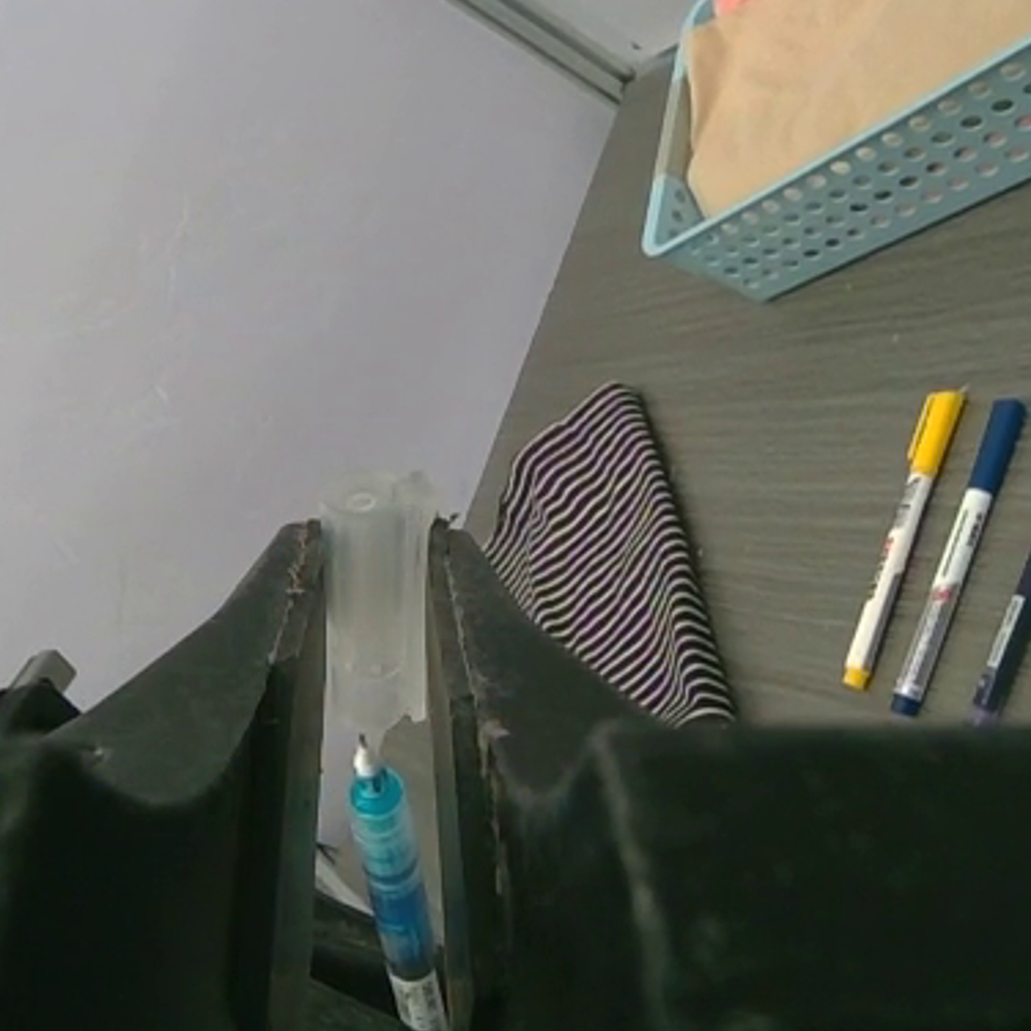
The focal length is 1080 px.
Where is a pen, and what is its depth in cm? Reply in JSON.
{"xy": [933, 434], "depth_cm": 48.3}
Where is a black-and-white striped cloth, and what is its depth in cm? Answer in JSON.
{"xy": [593, 549], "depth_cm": 67.4}
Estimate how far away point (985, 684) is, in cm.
41.2
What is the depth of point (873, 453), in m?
0.523
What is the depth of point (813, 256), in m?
0.594
